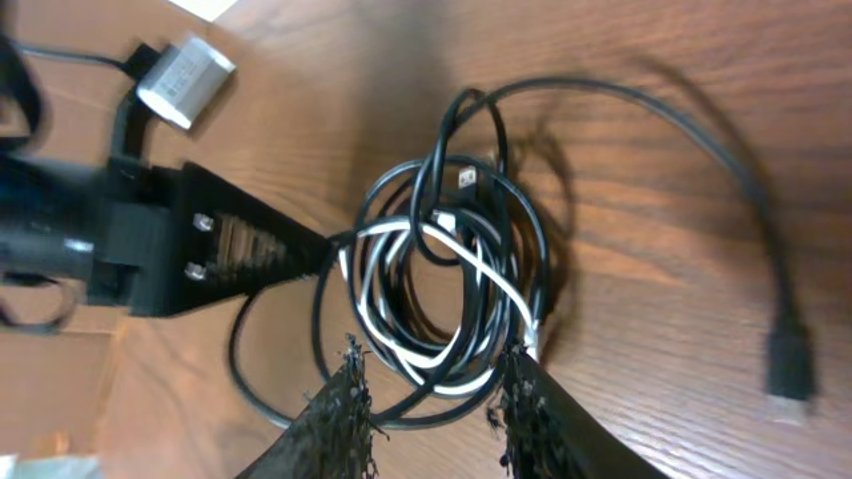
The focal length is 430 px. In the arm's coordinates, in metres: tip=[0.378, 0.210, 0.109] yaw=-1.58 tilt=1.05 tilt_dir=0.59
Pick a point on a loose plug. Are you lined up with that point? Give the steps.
Loose plug: at (790, 362)
Spot straight below the gripper: (625, 399)
Offset right in the picture ≈ 0.055 m
Offset up in the picture ≈ 0.011 m
Picture right, in the arm's axes = (cos(yaw), sin(yaw)) = (cos(-1.58), sin(-1.58)) = (-0.009, -1.000)
Picture up, in the arm's axes = (-sin(yaw), cos(yaw)) = (1.000, -0.009)
Move = offset right · picture right + offset up · picture up = 0.055 · (-0.009, -1.000) + 0.011 · (1.000, -0.009) = (0.011, -0.055) m
New position = tip + move = (0.378, 0.210) + (0.011, -0.055) = (0.389, 0.155) m
Length of the move = √(0.011² + (-0.055)²) = 0.056 m
Lined up (within 0.02 m)? 0.056 ≥ 0.02, so no
